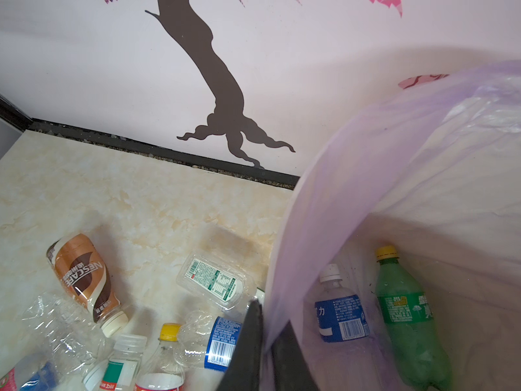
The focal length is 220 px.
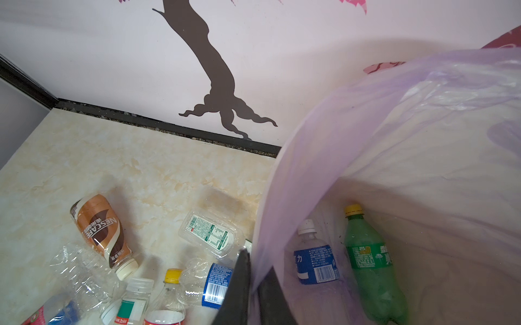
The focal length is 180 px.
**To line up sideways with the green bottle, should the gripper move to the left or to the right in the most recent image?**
right

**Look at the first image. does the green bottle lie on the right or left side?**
right

